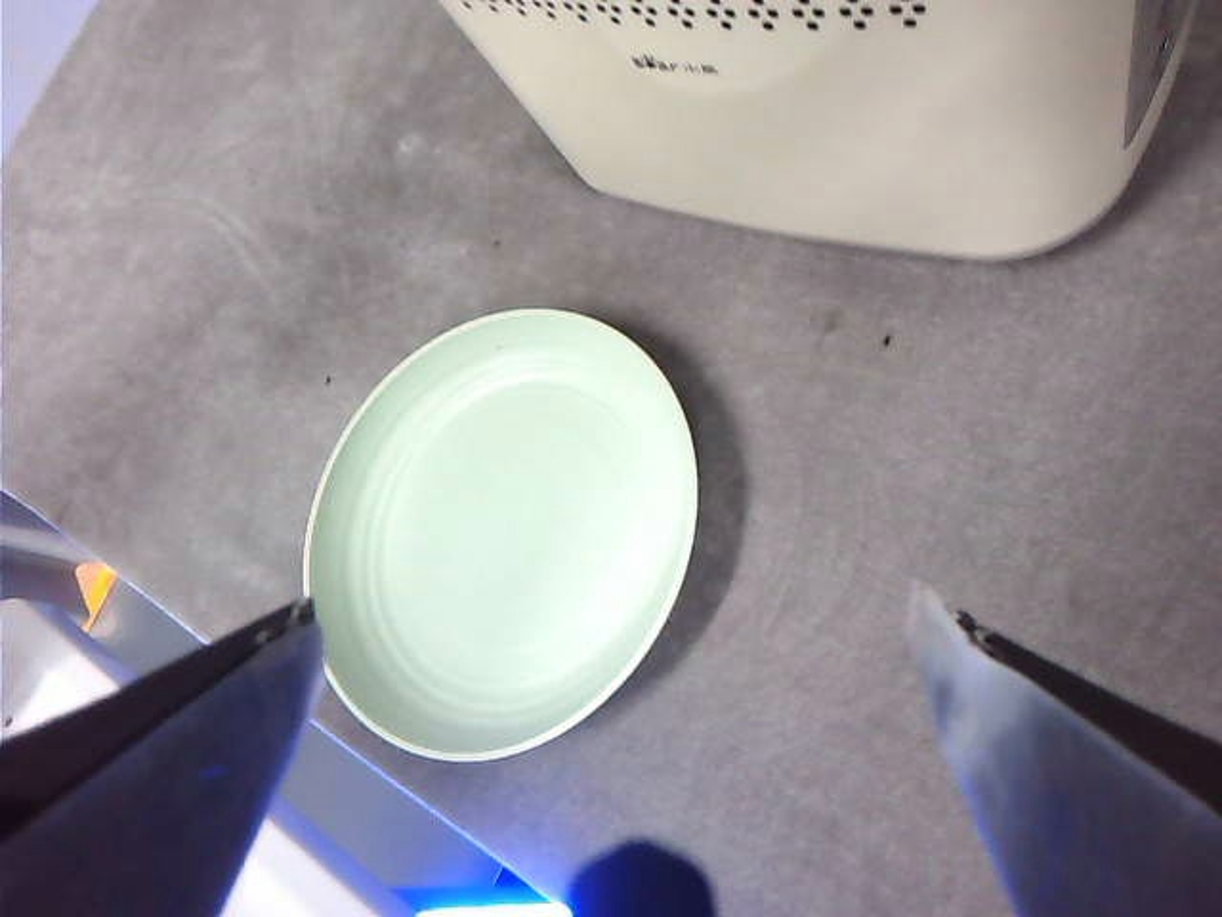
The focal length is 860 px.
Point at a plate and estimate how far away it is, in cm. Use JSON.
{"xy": [503, 530], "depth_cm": 39.3}
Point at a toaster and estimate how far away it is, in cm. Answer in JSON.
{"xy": [965, 128], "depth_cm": 25.5}
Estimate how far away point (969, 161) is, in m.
0.270
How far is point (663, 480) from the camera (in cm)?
35.8
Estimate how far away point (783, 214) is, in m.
0.347
